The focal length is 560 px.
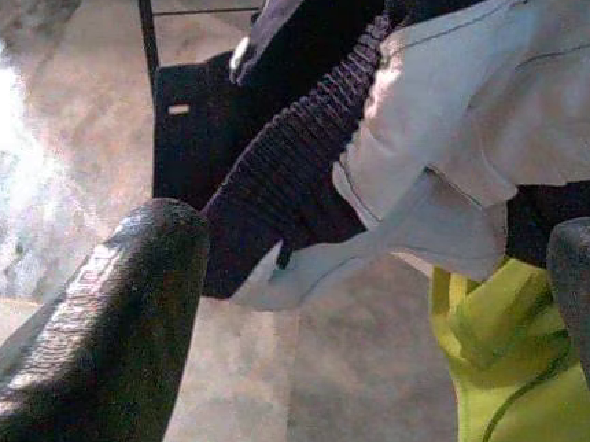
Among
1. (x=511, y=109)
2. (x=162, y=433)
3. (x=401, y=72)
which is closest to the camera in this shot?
(x=162, y=433)

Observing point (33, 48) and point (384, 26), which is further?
point (33, 48)

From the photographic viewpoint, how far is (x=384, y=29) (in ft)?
0.652

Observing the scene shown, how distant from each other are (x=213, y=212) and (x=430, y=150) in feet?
0.309

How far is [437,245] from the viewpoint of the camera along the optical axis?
365 mm

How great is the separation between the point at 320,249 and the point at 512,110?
0.355 ft

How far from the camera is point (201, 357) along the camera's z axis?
0.790 meters

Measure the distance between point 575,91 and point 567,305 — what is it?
0.500 ft

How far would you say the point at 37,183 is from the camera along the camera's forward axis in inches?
36.18

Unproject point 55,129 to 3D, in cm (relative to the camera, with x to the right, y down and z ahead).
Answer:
(-40.7, -15.6, 98.3)

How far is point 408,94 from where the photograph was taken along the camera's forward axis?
0.625 feet

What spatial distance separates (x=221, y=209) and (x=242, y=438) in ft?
1.882

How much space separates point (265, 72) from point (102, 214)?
2.295ft

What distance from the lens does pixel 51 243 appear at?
0.863 metres

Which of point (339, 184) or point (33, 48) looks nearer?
point (339, 184)

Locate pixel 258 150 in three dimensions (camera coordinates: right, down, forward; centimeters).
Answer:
(-1.5, -2.9, 23.1)

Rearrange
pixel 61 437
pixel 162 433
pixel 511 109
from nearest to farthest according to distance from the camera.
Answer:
pixel 61 437 → pixel 162 433 → pixel 511 109

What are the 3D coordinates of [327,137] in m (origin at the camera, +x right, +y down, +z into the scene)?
(0.013, -0.033, 0.221)

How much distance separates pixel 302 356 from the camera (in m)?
0.810

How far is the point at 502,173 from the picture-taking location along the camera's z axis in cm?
27.8

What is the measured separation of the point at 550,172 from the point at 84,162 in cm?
84.4

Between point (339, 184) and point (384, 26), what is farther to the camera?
point (339, 184)

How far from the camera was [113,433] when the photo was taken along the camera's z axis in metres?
0.065
